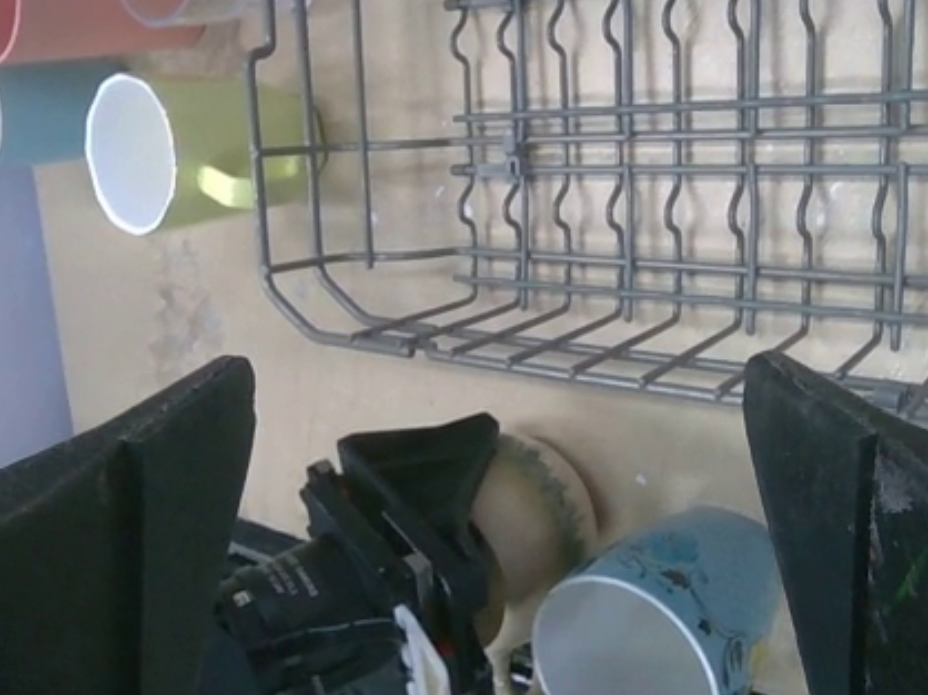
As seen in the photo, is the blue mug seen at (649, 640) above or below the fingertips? The blue mug seen at (649, 640) appears below the fingertips in the photo.
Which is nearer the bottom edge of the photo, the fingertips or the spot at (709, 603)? The spot at (709, 603) is closer to the bottom edge than the fingertips.
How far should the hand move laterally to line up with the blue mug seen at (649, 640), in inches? It comes to 2.4in right.
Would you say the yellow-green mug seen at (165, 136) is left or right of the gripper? My answer: left.
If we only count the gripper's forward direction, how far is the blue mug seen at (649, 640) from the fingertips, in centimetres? 2.4cm more.
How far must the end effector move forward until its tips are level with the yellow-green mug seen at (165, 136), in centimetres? Roughly 26.9cm.
